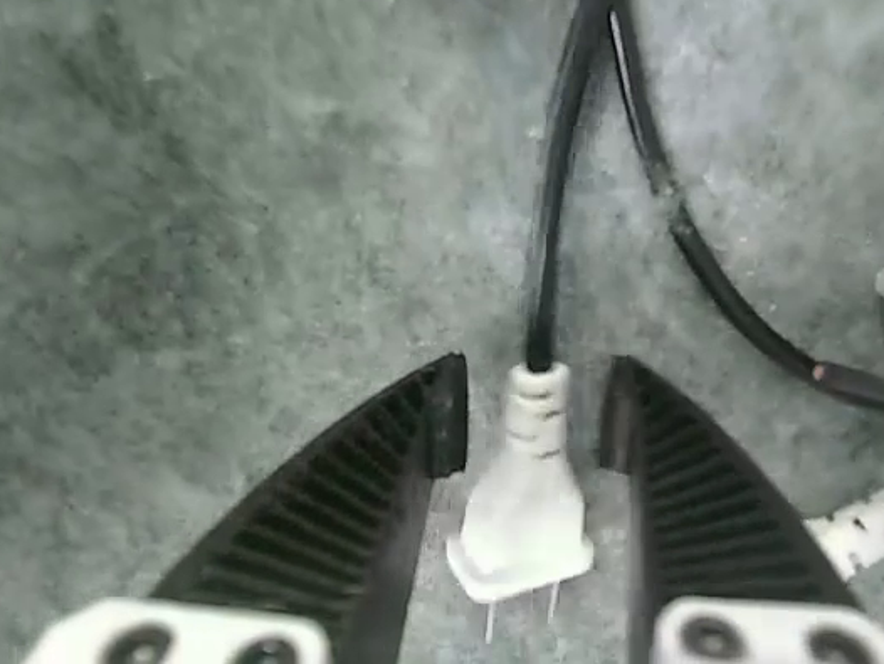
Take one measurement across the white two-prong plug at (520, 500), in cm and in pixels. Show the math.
Real span ≈ 2.2 cm
Endpoints: (464, 508), (580, 492)
Apparent span = sqrt((580 - 464)^2 + (508 - 492)^2) = 117 px
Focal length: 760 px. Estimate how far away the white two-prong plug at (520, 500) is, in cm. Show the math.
Distance from the camera = focal length * real span / apparent span = 760 * 2.2 / 117 = 14.3 cm
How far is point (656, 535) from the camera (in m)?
0.089
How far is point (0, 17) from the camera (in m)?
0.114
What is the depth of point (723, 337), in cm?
12.9
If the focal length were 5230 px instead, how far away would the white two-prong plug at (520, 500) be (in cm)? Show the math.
Distance from the camera = focal length * real span / apparent span = 5230 * 2.2 / 117 = 98.3 cm
